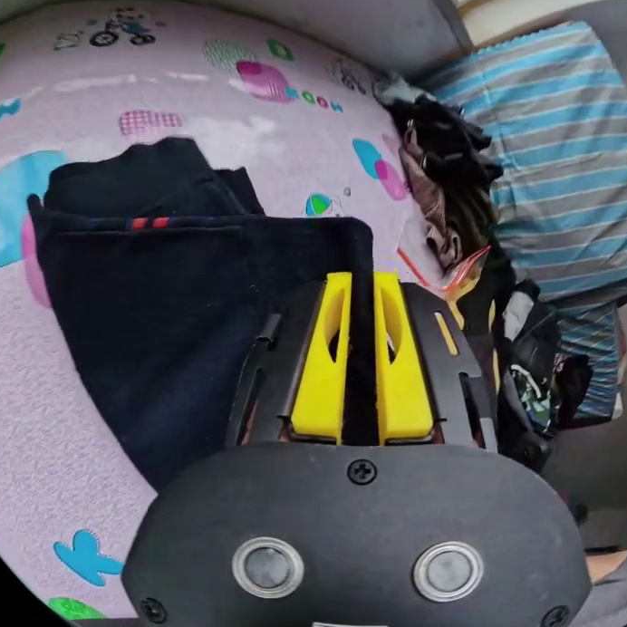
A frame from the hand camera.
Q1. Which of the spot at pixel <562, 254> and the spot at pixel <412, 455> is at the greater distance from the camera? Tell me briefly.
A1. The spot at pixel <562, 254>, by depth.

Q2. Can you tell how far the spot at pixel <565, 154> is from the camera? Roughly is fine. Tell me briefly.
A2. Maybe 598 millimeters.

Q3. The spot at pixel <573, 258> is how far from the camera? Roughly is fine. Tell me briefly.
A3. About 773 millimeters.

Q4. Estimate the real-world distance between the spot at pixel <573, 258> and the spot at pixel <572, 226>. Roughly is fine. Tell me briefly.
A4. Around 165 millimeters.

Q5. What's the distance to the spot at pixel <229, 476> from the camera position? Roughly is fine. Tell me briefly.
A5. The depth is 53 millimeters.

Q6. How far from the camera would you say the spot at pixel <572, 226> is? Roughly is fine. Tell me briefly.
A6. Looks like 714 millimeters.

